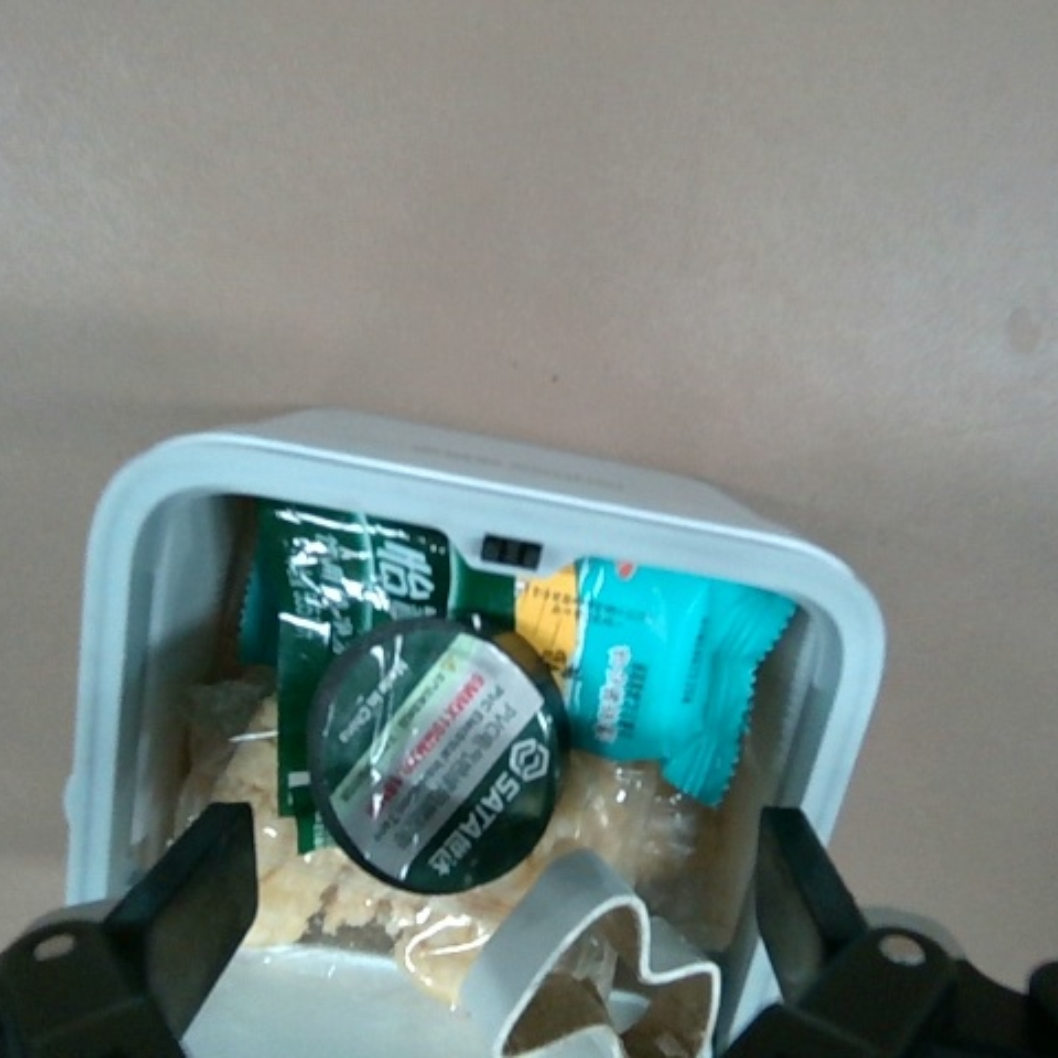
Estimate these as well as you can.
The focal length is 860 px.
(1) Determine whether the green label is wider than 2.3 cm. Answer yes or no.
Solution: yes
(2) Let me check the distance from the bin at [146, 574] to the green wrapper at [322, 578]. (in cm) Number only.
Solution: 3.3
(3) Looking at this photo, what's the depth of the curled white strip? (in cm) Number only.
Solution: 18.2
